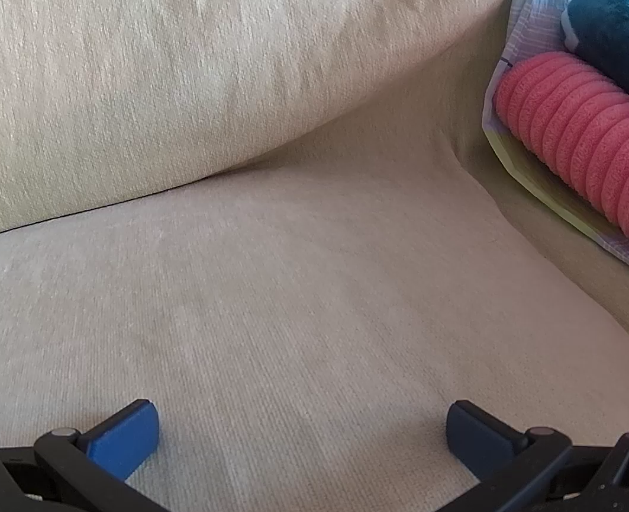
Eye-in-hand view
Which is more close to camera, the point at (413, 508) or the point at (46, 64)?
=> The point at (413, 508).
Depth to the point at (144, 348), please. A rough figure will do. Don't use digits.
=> Fifteen centimetres.
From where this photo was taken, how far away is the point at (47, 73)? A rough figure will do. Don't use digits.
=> Eighteen centimetres.
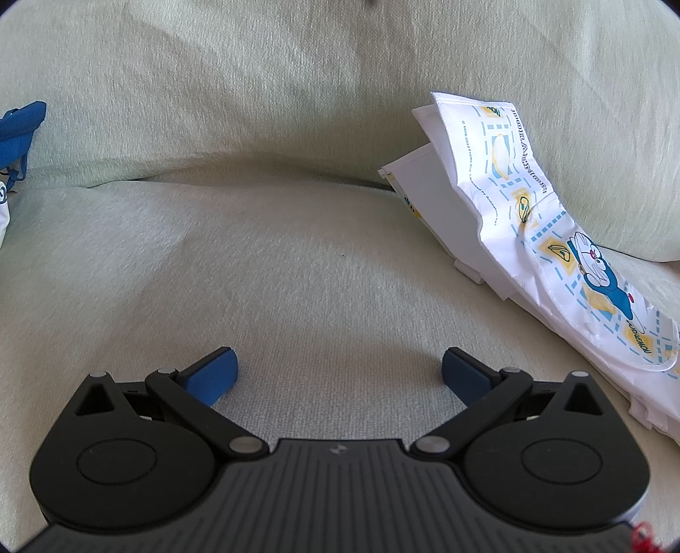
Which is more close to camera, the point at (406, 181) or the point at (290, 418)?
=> The point at (290, 418).
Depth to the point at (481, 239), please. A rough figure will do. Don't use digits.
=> Sixteen centimetres.
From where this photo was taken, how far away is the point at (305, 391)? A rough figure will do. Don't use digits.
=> Twelve centimetres.
